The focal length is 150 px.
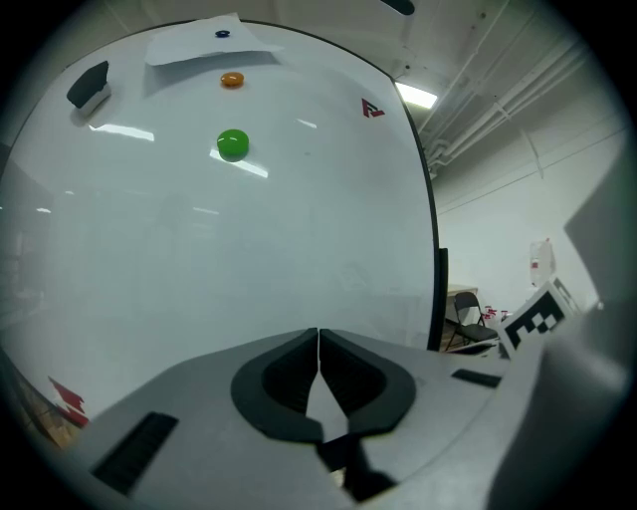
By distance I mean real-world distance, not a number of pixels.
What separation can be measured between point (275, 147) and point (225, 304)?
157 mm

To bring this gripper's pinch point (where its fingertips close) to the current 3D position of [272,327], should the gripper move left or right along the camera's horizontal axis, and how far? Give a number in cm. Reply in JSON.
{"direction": "left", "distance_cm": 4.9}

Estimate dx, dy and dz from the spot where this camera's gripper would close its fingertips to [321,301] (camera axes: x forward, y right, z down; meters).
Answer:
(0.036, -0.004, -0.007)

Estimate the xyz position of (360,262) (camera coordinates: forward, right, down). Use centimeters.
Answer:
(16.9, 4.9, 0.9)

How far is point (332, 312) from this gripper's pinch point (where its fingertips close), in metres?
0.04

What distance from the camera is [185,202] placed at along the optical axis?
0.325 feet

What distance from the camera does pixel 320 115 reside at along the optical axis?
0.525ft

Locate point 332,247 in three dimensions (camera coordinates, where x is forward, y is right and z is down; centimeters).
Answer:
(15.5, 1.5, -0.8)

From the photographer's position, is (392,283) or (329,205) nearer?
(329,205)

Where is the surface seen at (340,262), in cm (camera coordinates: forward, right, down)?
(15.8, 2.4, 0.8)

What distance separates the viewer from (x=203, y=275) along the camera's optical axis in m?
0.10

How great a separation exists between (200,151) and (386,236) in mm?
231

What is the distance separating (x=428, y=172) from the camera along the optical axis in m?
0.26

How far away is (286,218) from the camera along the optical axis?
0.446ft

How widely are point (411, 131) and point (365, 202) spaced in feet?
0.95

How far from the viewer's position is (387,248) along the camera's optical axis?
0.19 metres

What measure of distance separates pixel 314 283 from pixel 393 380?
0.10 meters

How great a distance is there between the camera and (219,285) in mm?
109

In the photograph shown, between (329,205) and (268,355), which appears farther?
(329,205)

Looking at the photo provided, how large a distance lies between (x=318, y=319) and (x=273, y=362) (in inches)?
3.41

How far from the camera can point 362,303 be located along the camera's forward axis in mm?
167

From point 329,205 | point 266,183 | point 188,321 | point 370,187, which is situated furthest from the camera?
point 370,187

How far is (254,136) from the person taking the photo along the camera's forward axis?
125mm

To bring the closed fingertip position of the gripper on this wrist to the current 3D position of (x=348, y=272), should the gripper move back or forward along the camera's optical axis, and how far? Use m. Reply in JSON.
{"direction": "forward", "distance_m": 0.051}

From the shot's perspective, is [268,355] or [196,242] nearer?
[268,355]

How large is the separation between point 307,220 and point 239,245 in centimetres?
6.6

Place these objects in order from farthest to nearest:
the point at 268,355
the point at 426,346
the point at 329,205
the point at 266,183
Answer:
the point at 426,346 → the point at 329,205 → the point at 266,183 → the point at 268,355
